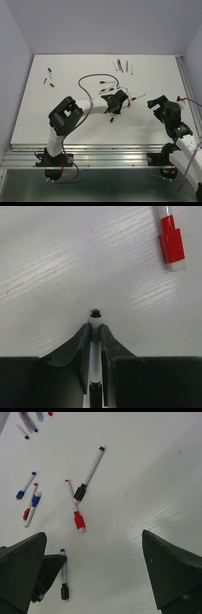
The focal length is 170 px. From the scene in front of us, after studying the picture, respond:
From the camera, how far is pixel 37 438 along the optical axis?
1.355ft

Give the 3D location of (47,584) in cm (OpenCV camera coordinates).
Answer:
(-9.6, 12.8, 29.5)

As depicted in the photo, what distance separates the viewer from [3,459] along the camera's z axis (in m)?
0.550

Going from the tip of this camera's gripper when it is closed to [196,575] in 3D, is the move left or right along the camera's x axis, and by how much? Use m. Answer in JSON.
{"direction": "right", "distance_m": 0.045}

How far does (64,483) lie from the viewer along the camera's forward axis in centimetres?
34.7

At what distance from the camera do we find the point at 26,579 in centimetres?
10.8

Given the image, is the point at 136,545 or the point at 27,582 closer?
the point at 27,582

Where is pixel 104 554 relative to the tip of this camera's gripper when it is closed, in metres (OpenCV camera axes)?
(0.012, 0.051, 0.135)

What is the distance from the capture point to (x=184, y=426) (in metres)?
0.203

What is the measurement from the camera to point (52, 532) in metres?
0.377

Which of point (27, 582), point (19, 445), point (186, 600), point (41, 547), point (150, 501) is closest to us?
point (186, 600)

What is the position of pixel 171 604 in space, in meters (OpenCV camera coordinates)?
(0.038, 0.050, 0.090)

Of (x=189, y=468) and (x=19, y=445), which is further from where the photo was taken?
(x=19, y=445)

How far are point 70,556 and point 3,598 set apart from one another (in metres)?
0.261

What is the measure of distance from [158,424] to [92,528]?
19.0 cm

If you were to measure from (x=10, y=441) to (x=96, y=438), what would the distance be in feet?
1.206

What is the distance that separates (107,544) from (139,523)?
69 millimetres

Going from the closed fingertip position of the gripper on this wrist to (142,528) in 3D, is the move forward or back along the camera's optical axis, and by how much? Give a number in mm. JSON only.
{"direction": "forward", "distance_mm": 91}

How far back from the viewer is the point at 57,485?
0.363 metres

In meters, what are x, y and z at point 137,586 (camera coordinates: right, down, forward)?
(0.054, 0.108, 0.245)

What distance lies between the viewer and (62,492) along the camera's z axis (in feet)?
1.162

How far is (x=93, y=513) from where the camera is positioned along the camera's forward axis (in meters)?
0.298

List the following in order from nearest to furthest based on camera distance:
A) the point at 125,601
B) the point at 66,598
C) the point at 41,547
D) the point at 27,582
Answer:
1. the point at 27,582
2. the point at 41,547
3. the point at 125,601
4. the point at 66,598

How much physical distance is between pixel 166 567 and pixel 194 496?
0.136 m

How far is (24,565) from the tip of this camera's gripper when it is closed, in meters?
0.062

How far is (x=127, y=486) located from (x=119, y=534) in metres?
0.075
